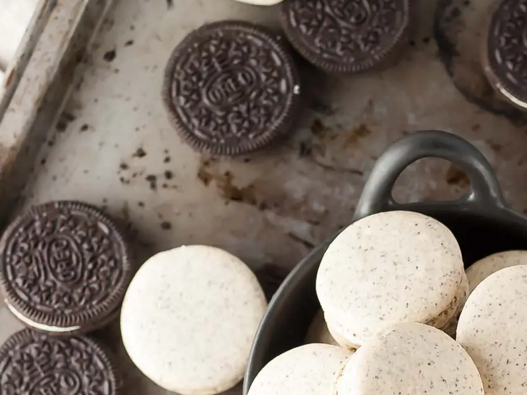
What's the length of the vector from the chocolate sandwich cookie near (231, 88) to the dish handle near (431, 149)? I need it in centimeters.
about 10.1 cm
Quick check: width of the chocolate sandwich cookie near (231, 88)? I need it in centimeters.
about 4.6 cm
